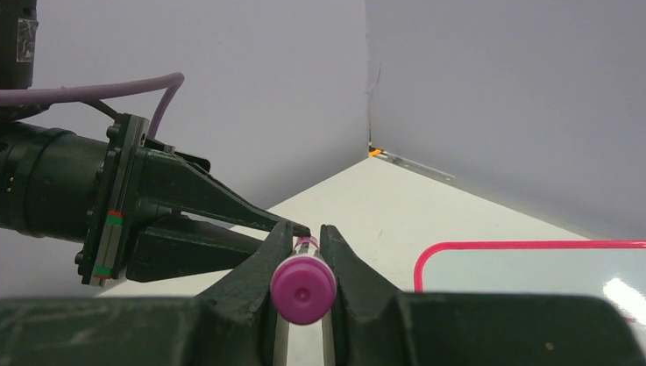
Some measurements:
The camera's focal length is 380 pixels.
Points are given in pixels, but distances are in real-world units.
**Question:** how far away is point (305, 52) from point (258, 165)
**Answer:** Straight line: 0.220 metres.

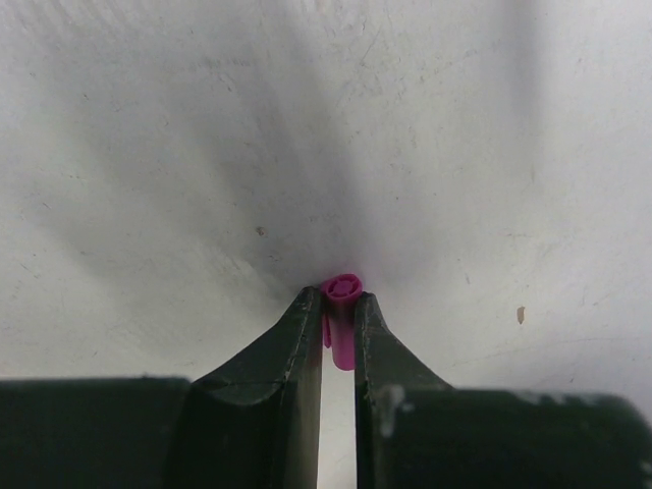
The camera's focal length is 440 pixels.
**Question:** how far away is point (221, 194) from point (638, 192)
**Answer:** Straight line: 0.146 metres.

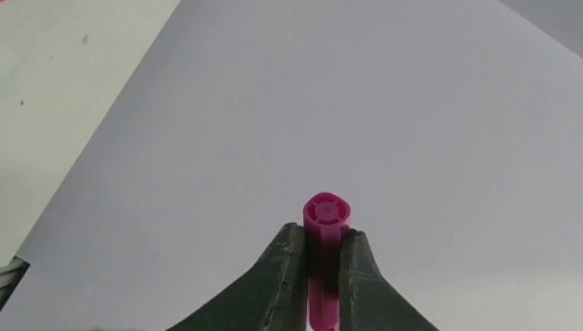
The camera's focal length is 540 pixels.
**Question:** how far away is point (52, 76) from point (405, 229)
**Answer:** Straight line: 0.527 metres.

